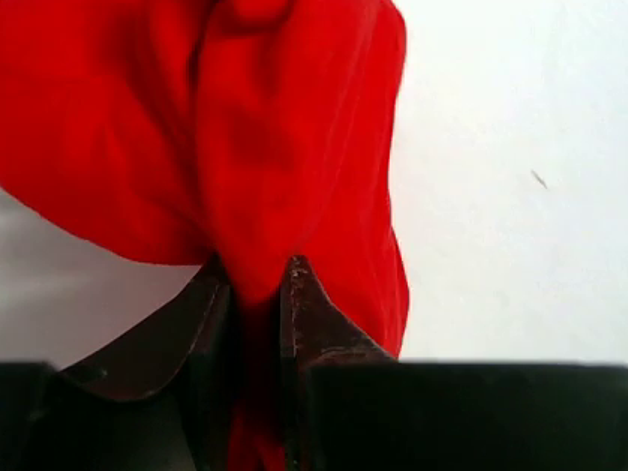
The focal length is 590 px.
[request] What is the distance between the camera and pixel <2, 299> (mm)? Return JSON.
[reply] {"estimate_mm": 232}
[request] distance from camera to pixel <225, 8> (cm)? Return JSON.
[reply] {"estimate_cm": 10.9}
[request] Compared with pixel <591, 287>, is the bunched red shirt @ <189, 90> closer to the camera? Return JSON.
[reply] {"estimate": true}
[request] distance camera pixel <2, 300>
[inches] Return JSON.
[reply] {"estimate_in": 9.1}
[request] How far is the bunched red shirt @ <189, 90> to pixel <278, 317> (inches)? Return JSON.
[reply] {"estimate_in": 1.9}
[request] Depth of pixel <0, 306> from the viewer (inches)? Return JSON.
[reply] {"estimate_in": 9.1}
